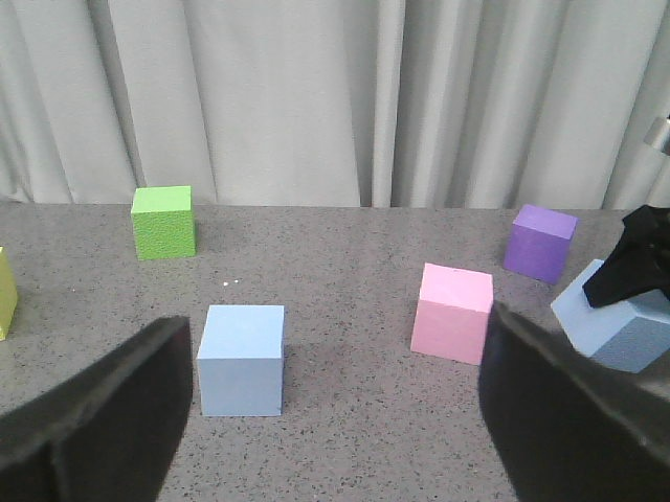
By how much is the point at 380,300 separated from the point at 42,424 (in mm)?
474

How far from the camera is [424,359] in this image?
18.06 inches

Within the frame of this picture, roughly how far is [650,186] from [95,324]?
2.426 feet

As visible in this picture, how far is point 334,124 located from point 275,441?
0.404 meters

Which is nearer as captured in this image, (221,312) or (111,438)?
(111,438)

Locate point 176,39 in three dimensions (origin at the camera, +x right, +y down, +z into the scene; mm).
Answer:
(-179, -212, 582)

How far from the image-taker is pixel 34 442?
0.062 m

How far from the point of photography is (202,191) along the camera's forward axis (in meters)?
0.681

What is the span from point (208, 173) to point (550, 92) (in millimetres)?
465

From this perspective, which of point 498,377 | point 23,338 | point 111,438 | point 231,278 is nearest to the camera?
point 111,438

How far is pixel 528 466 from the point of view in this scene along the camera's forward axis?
0.297 ft

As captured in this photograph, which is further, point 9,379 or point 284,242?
point 284,242

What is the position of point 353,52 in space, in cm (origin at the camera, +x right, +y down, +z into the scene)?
(2.1, -21.6, 63.5)

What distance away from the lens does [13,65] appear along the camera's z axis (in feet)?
1.946

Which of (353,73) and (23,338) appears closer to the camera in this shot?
(23,338)

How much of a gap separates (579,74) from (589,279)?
0.364 m

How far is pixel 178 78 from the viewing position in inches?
23.66

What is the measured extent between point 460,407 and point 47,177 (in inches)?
22.56

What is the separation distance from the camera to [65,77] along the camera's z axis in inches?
23.22

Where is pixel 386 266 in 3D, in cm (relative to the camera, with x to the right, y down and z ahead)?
(5.8, 4.4, 58.6)

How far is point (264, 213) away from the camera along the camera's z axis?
2.229 ft

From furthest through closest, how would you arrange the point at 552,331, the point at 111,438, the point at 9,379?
the point at 552,331 → the point at 9,379 → the point at 111,438

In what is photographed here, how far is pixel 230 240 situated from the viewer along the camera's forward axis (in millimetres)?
618
